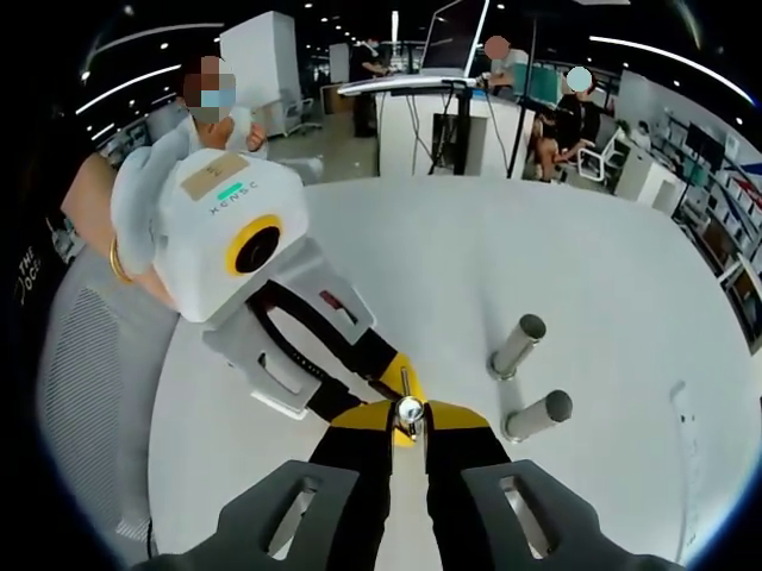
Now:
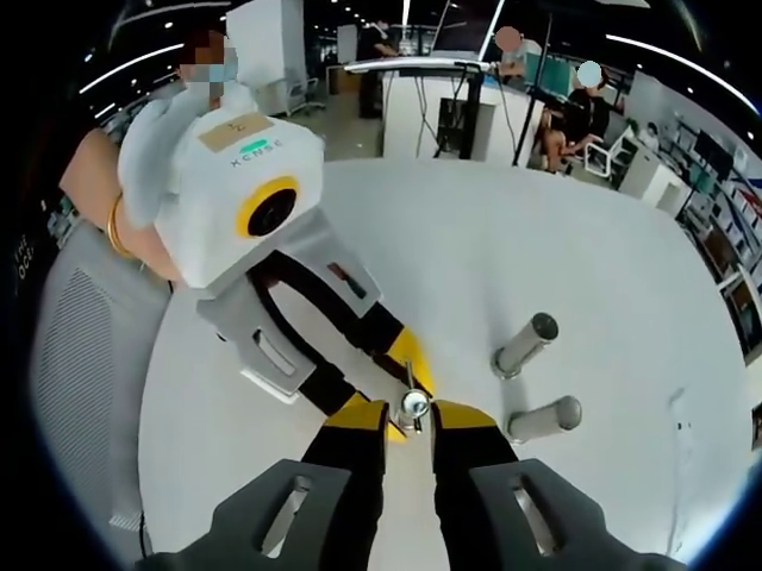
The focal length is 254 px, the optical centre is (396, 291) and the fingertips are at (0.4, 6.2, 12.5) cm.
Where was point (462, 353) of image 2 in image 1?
[459, 359]
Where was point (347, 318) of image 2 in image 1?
[340, 345]
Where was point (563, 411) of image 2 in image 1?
[553, 405]
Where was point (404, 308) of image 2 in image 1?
[400, 321]
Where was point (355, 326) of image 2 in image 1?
[349, 352]
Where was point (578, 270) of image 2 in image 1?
[570, 273]
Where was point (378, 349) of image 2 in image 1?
[372, 374]
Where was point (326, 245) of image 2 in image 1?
[317, 273]
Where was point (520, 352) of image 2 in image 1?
[514, 353]
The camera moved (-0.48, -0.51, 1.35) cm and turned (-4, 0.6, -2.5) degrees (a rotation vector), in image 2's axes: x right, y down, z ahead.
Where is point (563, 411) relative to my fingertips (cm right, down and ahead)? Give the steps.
Match in image 1: (553, 405)
Lens distortion: too large to triangulate
Estimated depth ≈ 9.9 cm
Right of the camera ≈ 8.6 cm
Down from the camera ≈ 6.2 cm
From the fingertips = (right, down, depth) - fingertips = (8.6, 6.2, 9.9) - (0.4, 6.2, 12.5) = (8.2, 0.0, -2.6) cm
Would closing now pinch that exact spot? no
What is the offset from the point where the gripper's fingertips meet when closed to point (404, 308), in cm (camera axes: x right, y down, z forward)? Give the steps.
Match in image 1: (400, 321)
Lens distortion: small
Corrected for the turn = (400, 321) rotated by (4, -0.6, 2.5) degrees = (396, 303)
Disparity in x = 396 - 404 = -8 px, too small to triangulate
Estimated depth ≈ 21.2 cm
Right of the camera = (x - centre x) × depth / focal length = (404 - 396) × 21.2 / 254 = 0.7 cm
Down from the camera = (y - centre y) × depth / focal length = (308 - 291) × 21.2 / 254 = 1.4 cm
From the fingertips = (right, down, depth) - fingertips = (0.7, 1.4, 21.2) - (0.4, 6.2, 12.5) = (0.3, -4.8, 8.7) cm
Would closing now pinch that exact spot? no
